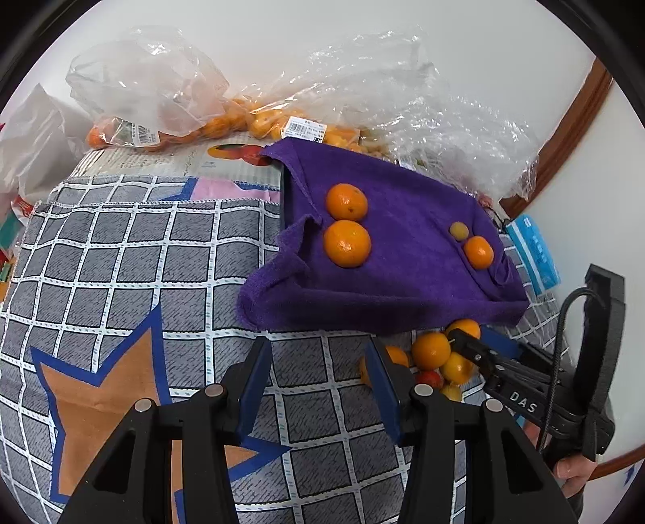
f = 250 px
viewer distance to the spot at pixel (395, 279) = 22.8 centimeters
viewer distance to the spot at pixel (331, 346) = 17.5 centimeters
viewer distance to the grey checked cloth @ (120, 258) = 15.4 centimeters
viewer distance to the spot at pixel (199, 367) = 13.5 centimeters
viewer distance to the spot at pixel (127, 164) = 20.4 centimeters
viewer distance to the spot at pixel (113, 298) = 13.7 centimeters
